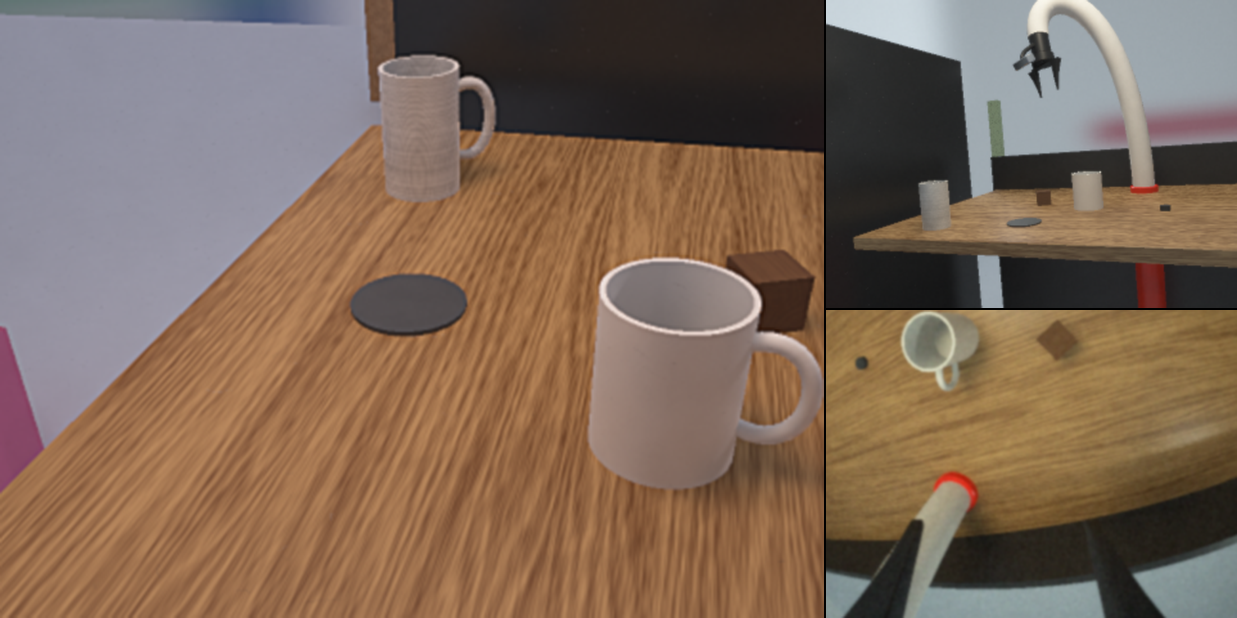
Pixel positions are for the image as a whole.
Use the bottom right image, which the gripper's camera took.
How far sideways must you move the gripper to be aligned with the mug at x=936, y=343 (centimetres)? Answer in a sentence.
Relative to the jaws, the side-to-side position of the mug at x=936, y=343 is 11.1 centimetres to the left.
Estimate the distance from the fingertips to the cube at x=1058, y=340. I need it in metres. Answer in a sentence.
Measured at the fingertips, my distance to the cube at x=1058, y=340 is 0.301 metres.
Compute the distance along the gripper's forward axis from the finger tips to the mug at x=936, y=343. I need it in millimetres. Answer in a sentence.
Along the gripper's pointing direction, the mug at x=936, y=343 lies ahead of the fingertips by 371 millimetres.
